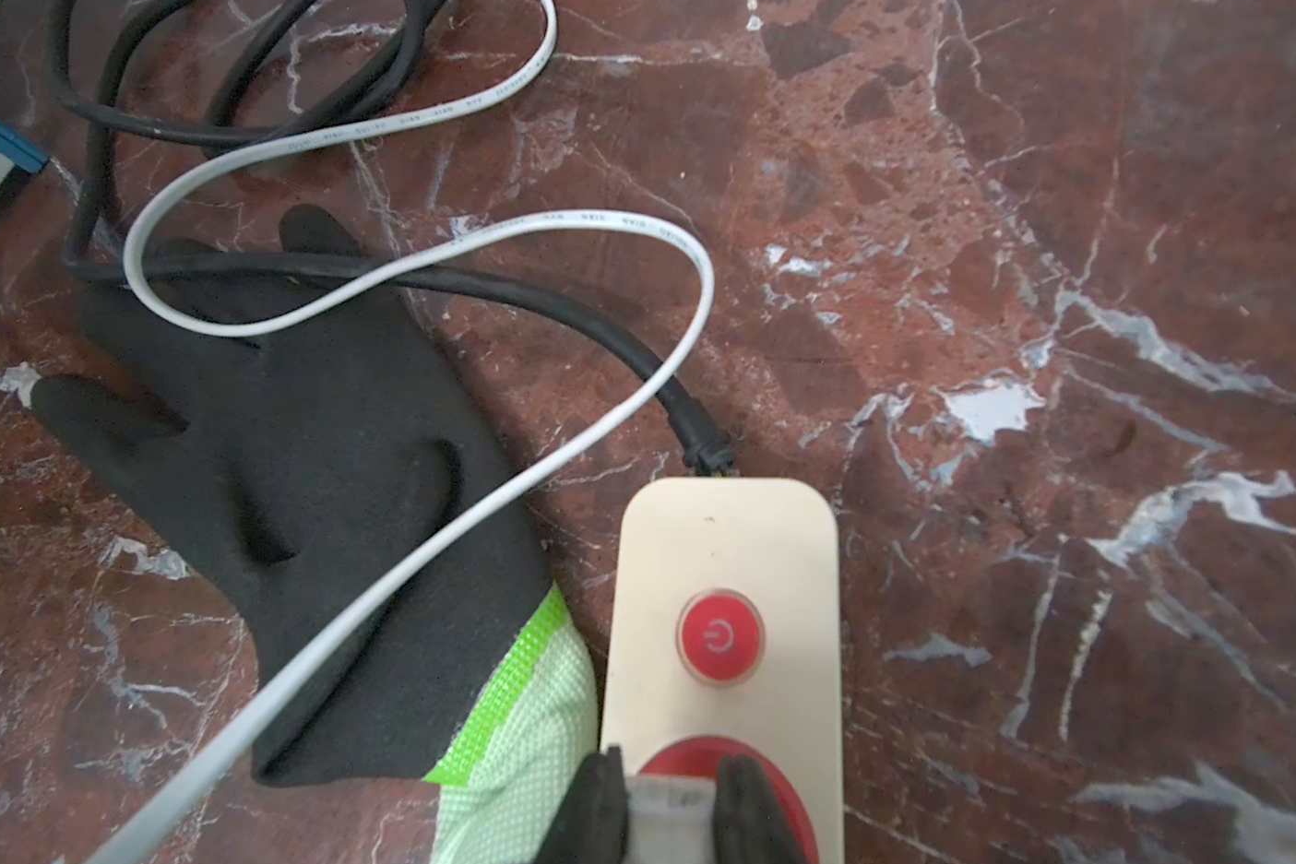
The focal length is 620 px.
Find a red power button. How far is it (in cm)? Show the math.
Pixel: (719, 637)
Endpoints: (678, 629), (763, 643)
Span in the image = sqrt((763 - 678)^2 + (643 - 629)^2) = 86 px
Real span: about 1.7 cm
Depth = focal length * real span / span in the image = 620 * 1.7 / 86 = 12.3 cm
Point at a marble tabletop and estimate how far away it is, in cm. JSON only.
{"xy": [1140, 249], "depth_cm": 15.9}
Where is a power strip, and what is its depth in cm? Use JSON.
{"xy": [725, 538], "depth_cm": 12.9}
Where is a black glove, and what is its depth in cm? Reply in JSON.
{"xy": [299, 442], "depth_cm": 18.4}
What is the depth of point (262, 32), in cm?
26.7
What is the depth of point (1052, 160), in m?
0.173
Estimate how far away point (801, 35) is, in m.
0.209
